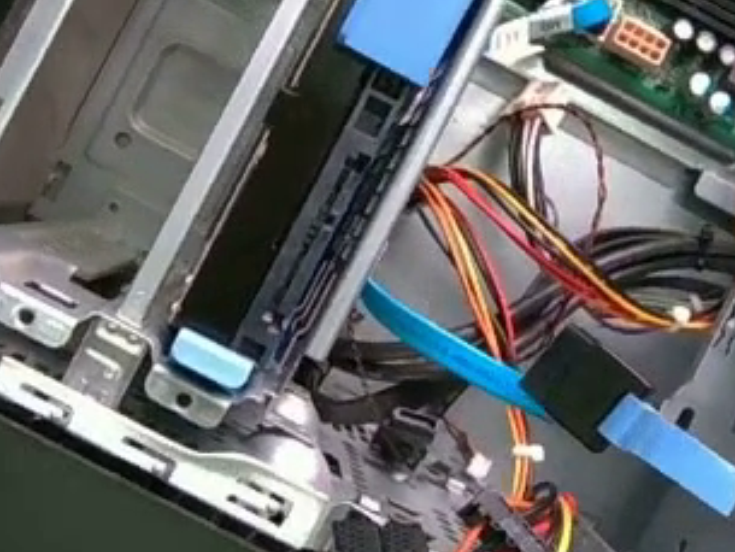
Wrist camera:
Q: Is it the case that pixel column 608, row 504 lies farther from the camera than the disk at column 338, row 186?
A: yep
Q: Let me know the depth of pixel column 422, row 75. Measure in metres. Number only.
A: 0.194
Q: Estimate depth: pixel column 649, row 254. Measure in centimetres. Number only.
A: 30.9
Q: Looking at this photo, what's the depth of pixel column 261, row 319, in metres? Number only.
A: 0.200
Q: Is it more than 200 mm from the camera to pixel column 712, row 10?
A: yep
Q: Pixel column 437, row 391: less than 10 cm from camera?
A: nope
